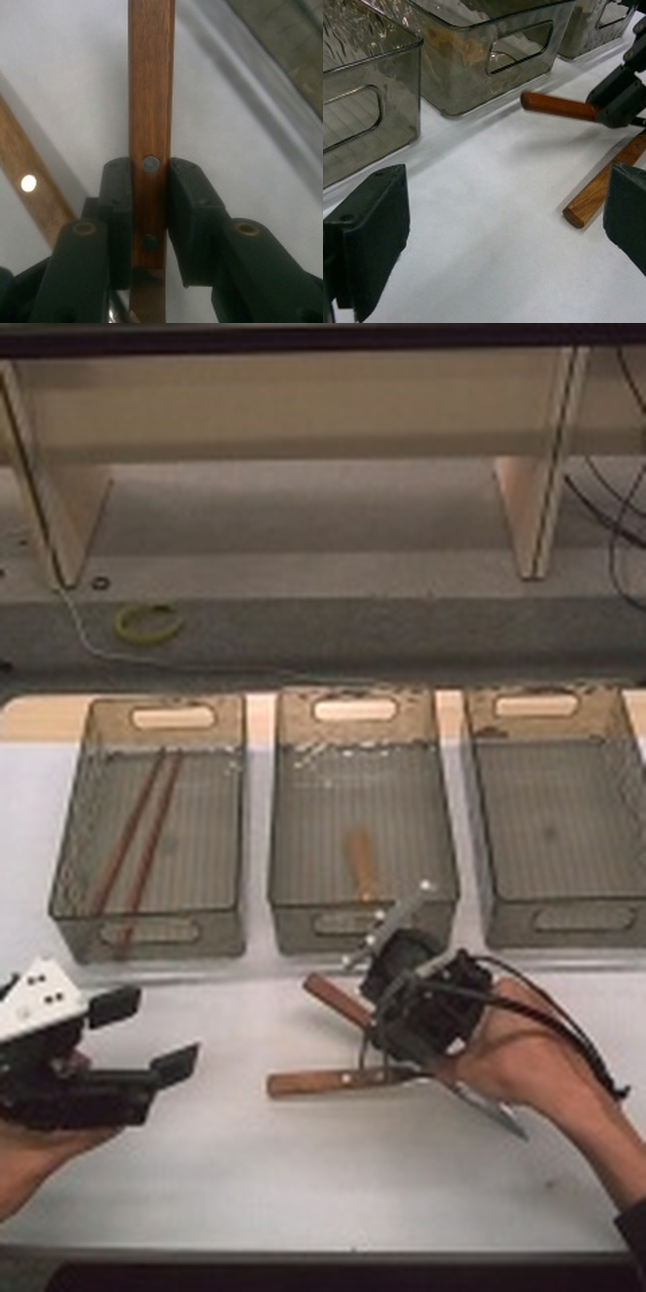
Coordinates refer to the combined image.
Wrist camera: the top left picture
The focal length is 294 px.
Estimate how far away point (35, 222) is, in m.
0.120
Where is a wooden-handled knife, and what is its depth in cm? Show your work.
Location: (150, 86)
Endpoints: (132, 161), (169, 161)
Size in the image = 169 - 132 = 37 px
Physical size ≈ 1.1 cm
Distance from the camera = focal length · physical size / size in the image = 294 · 1.1 / 37 = 8.7 cm
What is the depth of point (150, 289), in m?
0.088
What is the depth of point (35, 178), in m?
0.119
